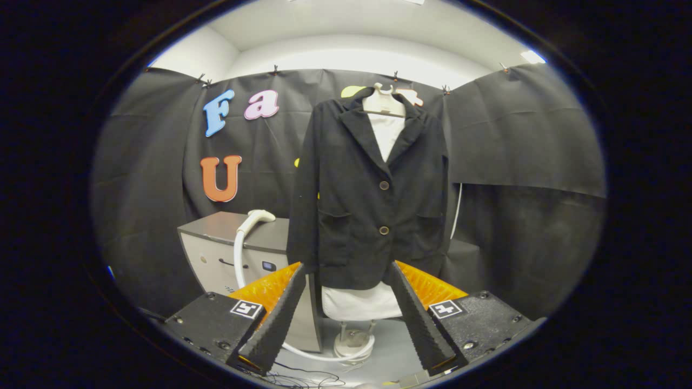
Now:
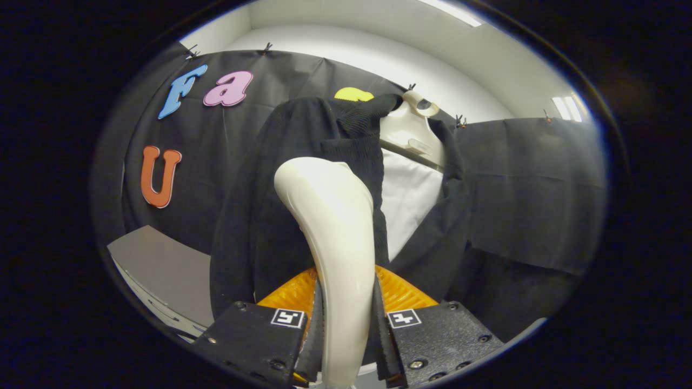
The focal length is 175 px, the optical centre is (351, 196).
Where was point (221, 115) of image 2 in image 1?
[265, 124]
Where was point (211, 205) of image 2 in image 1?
[274, 186]
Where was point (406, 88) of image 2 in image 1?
[392, 76]
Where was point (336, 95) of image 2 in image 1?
[342, 93]
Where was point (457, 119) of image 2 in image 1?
[443, 88]
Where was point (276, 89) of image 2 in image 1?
[298, 98]
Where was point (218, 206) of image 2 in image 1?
[280, 185]
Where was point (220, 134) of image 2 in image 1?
[269, 136]
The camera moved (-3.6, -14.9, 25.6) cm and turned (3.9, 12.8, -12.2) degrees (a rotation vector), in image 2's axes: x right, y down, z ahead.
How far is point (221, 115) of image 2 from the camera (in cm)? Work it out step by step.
Match in image 1: (265, 124)
Lens distortion: too large to triangulate
Estimated depth ≈ 44.9 cm
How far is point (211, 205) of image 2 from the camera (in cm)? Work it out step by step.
Match in image 1: (274, 186)
Lens distortion: too large to triangulate
Estimated depth ≈ 49.6 cm
